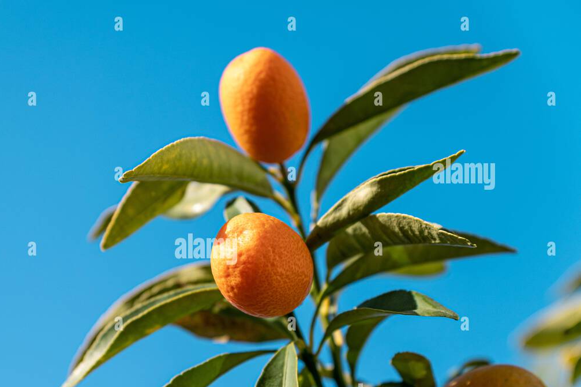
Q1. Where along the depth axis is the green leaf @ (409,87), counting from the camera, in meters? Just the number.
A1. 0.307

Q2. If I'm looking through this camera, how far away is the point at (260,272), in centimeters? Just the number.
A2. 26.0

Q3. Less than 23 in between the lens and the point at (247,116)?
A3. yes

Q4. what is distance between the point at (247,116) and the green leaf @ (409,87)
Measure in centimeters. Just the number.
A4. 4.9

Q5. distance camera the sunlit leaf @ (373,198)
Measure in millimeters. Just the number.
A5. 274

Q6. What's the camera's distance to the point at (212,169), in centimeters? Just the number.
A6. 29.7

